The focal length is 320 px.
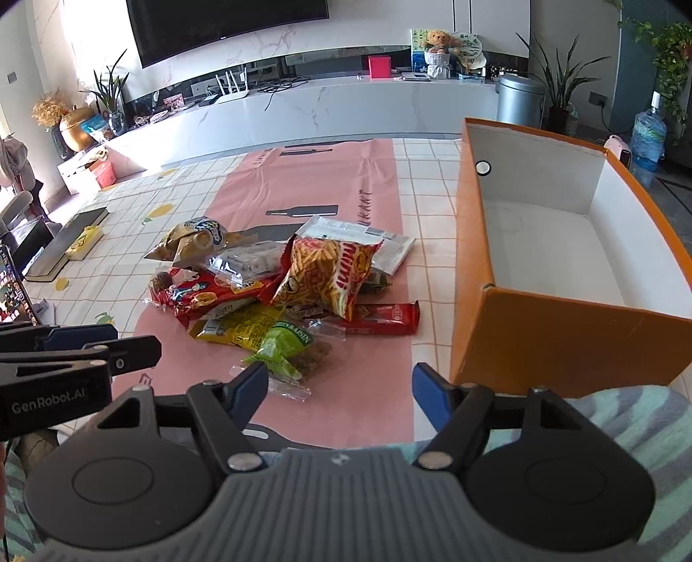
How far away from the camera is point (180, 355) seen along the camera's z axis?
0.282 meters

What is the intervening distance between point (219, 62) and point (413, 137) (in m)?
1.247

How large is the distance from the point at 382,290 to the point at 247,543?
0.935 feet

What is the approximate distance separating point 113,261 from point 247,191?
0.241 metres

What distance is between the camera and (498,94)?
1.342 meters

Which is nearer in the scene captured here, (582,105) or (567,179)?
(567,179)

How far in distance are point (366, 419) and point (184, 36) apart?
82.36 inches

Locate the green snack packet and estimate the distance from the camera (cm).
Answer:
(283, 345), 22.9 cm

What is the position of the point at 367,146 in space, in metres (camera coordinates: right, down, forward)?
(0.046, -0.265, 0.550)

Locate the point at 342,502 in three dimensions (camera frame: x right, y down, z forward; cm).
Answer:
(0.0, 3.4, 4.4)

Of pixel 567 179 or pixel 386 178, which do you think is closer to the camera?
pixel 567 179

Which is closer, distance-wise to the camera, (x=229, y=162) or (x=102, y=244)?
(x=102, y=244)

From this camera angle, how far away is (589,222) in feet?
1.155

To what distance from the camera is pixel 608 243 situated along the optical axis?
0.996ft

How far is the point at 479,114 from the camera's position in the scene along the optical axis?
1449 millimetres

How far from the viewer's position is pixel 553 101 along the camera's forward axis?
1.370 m

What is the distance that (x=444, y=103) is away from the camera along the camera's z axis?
143.8 cm

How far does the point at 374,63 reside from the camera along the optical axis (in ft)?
4.738
